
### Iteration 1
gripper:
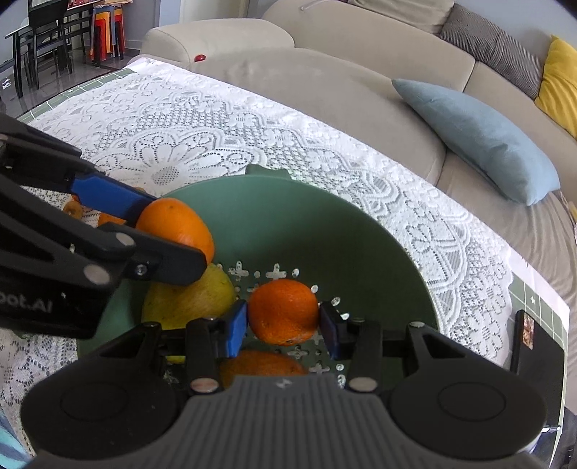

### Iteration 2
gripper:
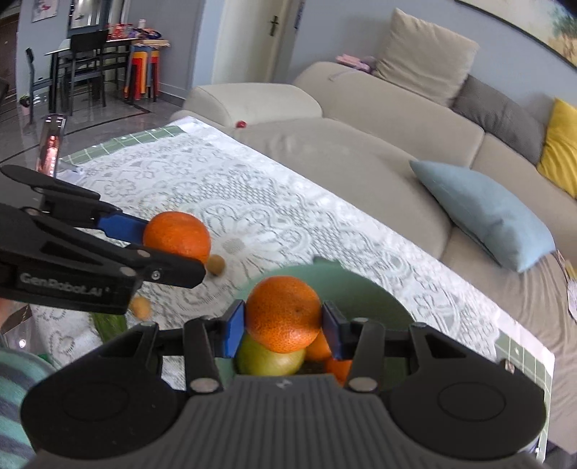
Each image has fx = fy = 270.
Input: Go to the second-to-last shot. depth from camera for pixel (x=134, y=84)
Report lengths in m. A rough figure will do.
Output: 0.46 metres
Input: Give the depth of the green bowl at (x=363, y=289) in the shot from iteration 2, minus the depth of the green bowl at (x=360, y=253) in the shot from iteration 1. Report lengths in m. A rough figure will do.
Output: 0.10 metres

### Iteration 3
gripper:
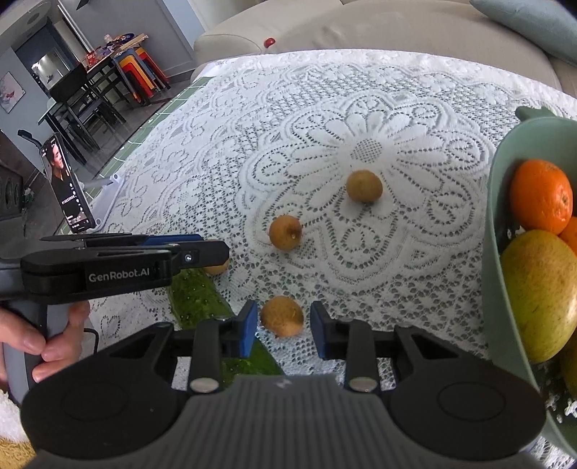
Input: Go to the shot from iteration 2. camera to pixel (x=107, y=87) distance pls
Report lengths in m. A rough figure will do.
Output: 2.72 metres
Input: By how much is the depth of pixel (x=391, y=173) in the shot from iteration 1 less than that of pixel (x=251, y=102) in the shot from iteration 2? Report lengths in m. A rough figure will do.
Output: 0.55 metres
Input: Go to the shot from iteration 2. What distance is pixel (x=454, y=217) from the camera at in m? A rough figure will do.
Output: 0.62 metres
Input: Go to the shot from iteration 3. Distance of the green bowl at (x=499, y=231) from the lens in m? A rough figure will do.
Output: 0.12 metres
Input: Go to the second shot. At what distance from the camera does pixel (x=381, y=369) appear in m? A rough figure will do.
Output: 0.06 metres
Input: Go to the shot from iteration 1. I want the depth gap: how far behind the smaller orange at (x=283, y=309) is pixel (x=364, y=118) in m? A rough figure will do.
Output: 0.36 metres
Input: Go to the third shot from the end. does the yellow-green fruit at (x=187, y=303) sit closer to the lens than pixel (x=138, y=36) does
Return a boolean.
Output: true
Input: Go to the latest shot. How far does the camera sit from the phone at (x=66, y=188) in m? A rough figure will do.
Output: 0.29 metres
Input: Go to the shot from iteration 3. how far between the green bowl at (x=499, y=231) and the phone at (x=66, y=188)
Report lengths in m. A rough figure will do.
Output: 0.48 metres
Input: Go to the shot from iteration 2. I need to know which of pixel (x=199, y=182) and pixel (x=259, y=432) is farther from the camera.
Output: pixel (x=199, y=182)
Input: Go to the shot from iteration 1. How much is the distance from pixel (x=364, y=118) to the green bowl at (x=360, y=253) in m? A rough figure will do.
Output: 0.41 metres
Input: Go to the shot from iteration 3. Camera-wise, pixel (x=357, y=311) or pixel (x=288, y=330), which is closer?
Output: pixel (x=288, y=330)
